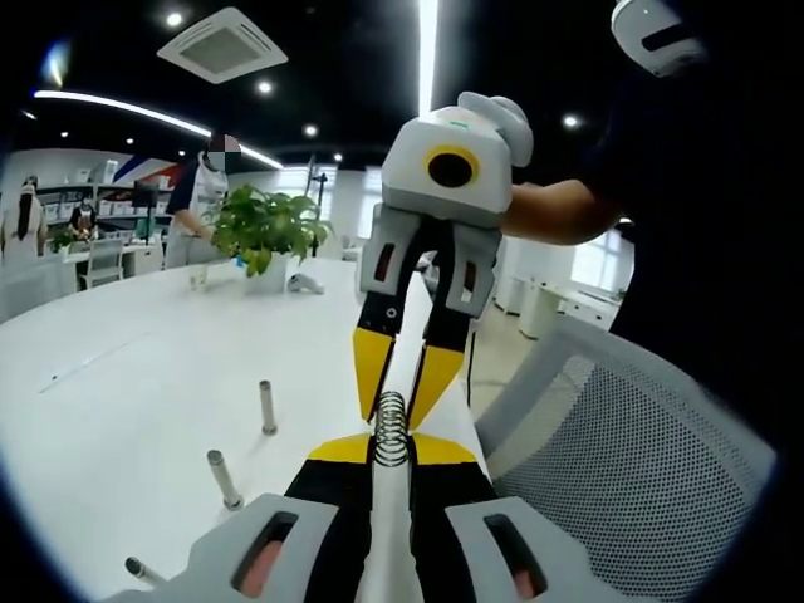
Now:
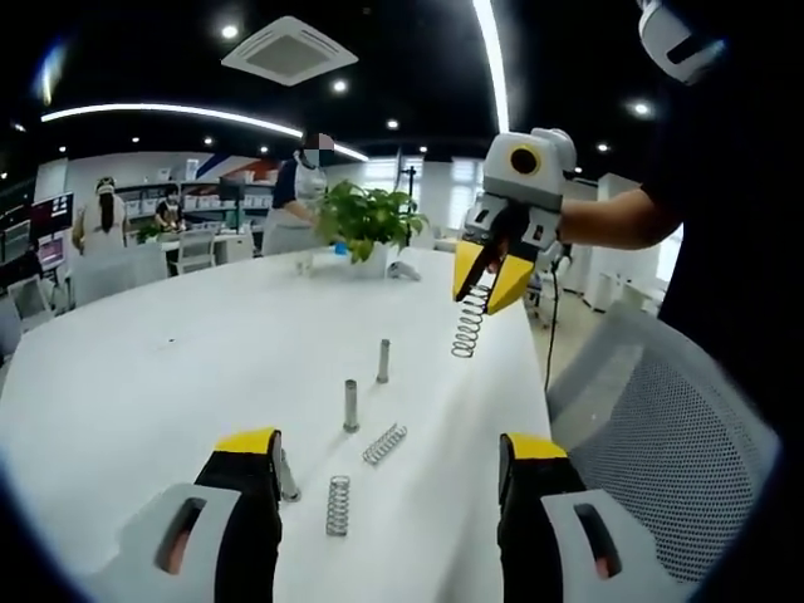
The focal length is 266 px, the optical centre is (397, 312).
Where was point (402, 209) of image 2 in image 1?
[305, 215]
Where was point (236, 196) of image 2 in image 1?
[149, 203]
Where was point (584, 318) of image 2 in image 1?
[499, 322]
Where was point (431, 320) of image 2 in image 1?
[332, 342]
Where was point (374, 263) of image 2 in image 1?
[273, 275]
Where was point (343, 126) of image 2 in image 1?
[262, 130]
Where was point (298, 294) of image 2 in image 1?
[188, 314]
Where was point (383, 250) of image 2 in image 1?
[283, 261]
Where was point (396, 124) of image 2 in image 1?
[315, 131]
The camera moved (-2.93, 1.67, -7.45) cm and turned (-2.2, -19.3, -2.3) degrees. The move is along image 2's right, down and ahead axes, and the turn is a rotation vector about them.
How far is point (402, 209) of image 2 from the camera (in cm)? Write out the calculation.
Match in image 1: (305, 215)
Lens distortion: too large to triangulate
Estimated depth ≈ 83.3 cm
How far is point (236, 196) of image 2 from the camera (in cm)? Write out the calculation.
Match in image 1: (149, 203)
Lens distortion: too large to triangulate
Estimated depth ≈ 313.5 cm
